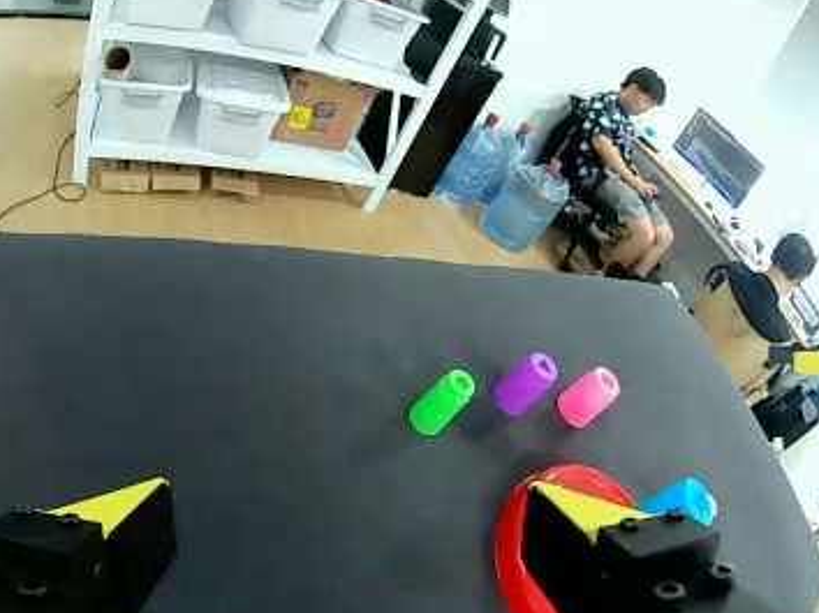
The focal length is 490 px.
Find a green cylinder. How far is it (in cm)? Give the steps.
Position in the image: (433, 410)
Opposite edges: (415, 429), (469, 375)
Size in the image = √((469 - 415)² + (429 - 375)²) = 76 px
True size ≈ 5.7 cm
Distance from the camera = focal length · true size / size in the image = 490 · 5.7 / 76 = 36.8 cm
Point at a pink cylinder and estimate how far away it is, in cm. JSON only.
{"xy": [593, 392], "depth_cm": 41.2}
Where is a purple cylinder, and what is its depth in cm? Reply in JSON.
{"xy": [521, 387], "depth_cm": 39.3}
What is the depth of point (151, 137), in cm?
139.1
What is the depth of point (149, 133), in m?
1.375
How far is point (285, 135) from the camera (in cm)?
167.1
